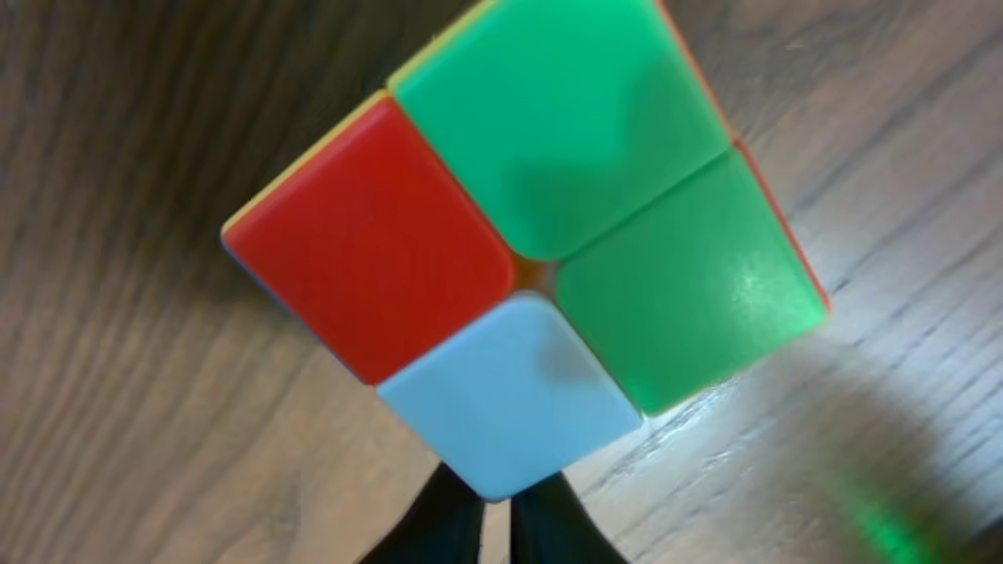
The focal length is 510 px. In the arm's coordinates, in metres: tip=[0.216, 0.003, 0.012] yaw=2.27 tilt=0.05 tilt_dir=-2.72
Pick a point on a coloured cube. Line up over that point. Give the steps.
Coloured cube: at (533, 235)
Where the gripper would land: (495, 381)
Error right in the image ≈ 0.004 m
Error up in the image ≈ 0.049 m
Image right, in the arm's axes = (cos(yaw), sin(yaw)) = (cos(2.27), sin(2.27)) = (-0.644, 0.765)
Image up, in the arm's axes = (-sin(yaw), cos(yaw)) = (-0.765, -0.644)
Move = error right * image right + error up * image up = 0.004 * (-0.644, 0.765) + 0.049 * (-0.765, -0.644) = (-0.040, -0.028) m
Target = tip + move = (0.216, 0.003) + (-0.040, -0.028) = (0.176, -0.025) m
Distance to move = sqrt((-0.040)^2 + (-0.028)^2) = 0.049 m
Lined up to begin with (within 0.02 m)? 0.049 >= 0.02, so no
